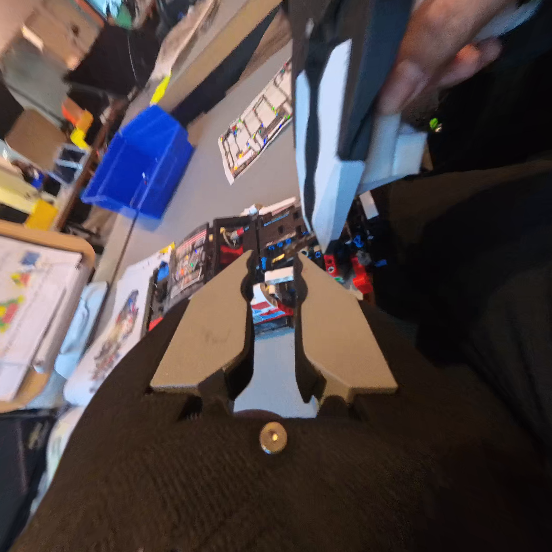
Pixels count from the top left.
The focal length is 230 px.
- Which is more close to camera, the instruction booklet near x=119, y=322 or the blue bin near x=140, y=167?
- the instruction booklet
- If you measured straight from the sticker sheet near x=257, y=131 to the instruction booklet near x=119, y=322 with a ruler, what would you get? Give it in cm. Spell it out.
- forty-two centimetres
- What depth does the camera see the sticker sheet near x=257, y=131 at? Give it in cm. Spell it out.
- thirty-seven centimetres
